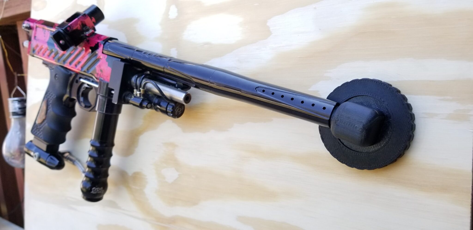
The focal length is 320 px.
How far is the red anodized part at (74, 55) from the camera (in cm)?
46.7
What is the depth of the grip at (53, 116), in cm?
49.5
